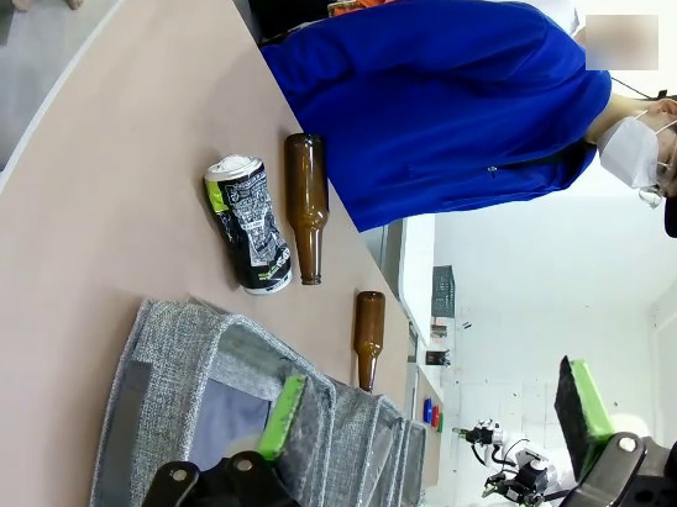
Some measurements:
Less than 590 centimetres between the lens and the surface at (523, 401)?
yep
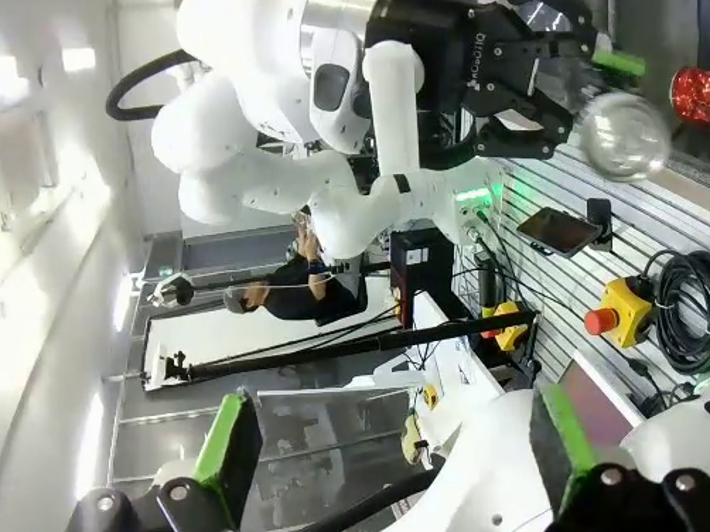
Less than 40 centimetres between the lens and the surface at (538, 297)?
nope
